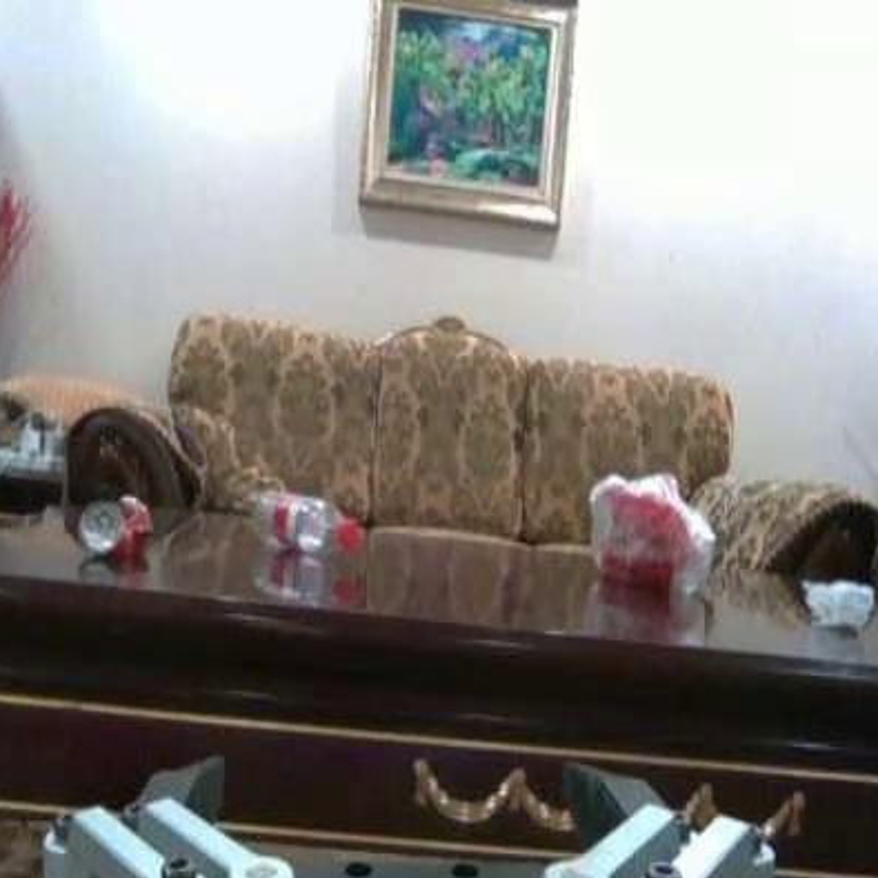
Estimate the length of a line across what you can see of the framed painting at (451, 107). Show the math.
Real size: about 79.2 cm
Edge pixels: (367, 101), (568, 116)
Size in the image = sqrt((568 - 367)^2 + (116 - 101)^2) = 202 px
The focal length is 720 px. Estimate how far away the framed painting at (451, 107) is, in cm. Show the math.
Distance from the camera = focal length * real size / size in the image = 720 * 79.2 / 202 = 282.3 cm
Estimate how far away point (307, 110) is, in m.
2.833
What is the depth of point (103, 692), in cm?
80.6
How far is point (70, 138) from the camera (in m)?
2.818
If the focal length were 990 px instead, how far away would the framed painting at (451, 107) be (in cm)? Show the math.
Distance from the camera = focal length * real size / size in the image = 990 * 79.2 / 202 = 388.2 cm
